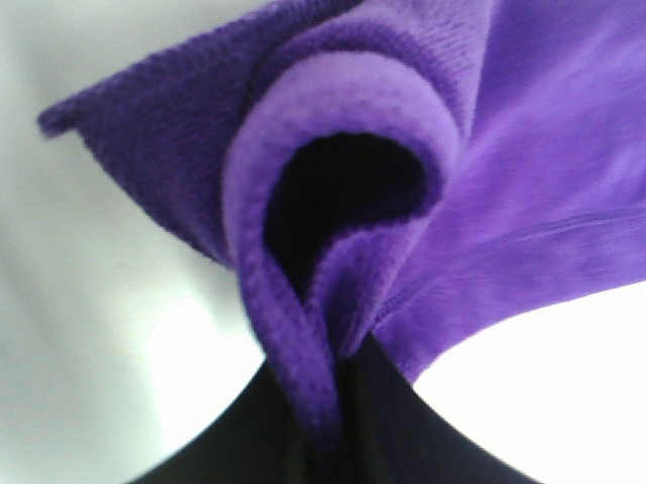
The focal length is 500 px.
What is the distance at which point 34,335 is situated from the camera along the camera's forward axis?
0.135 meters

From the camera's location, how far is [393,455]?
65mm

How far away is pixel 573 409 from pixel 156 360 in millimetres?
207

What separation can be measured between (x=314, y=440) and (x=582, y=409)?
0.747ft

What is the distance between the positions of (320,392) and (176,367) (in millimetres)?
89

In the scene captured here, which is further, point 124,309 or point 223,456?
point 124,309

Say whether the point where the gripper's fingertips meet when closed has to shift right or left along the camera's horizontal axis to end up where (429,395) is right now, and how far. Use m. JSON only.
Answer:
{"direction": "right", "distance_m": 0.044}

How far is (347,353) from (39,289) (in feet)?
0.287

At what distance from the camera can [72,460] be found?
15.1 centimetres

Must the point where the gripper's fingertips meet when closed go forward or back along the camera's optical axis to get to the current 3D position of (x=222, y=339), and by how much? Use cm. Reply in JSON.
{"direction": "forward", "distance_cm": 3.9}

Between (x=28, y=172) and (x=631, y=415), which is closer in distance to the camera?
(x=28, y=172)

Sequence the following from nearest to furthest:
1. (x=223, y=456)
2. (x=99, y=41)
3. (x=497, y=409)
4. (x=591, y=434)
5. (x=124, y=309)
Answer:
(x=223, y=456), (x=99, y=41), (x=124, y=309), (x=497, y=409), (x=591, y=434)

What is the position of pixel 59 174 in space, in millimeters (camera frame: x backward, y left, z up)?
(-125, 65, 11)

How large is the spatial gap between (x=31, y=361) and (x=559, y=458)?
24.7 centimetres

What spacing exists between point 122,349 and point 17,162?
0.196 feet

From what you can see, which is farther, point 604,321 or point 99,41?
point 604,321

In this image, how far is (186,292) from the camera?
14.9 cm

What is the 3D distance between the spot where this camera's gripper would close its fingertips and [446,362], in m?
0.099

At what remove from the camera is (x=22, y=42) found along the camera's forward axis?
11.3cm

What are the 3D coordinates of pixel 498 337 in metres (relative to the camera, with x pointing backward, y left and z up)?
(-0.210, -0.074, -0.049)

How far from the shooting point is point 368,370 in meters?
0.090

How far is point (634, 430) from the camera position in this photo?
0.916ft

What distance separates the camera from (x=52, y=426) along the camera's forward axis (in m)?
0.145

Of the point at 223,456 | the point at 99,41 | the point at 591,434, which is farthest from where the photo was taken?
the point at 591,434

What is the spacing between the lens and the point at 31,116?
11.9 cm

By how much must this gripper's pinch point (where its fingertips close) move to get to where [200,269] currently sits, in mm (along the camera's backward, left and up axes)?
(-28, 36, 17)

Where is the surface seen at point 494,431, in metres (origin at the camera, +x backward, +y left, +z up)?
(-0.229, -0.079, -0.096)
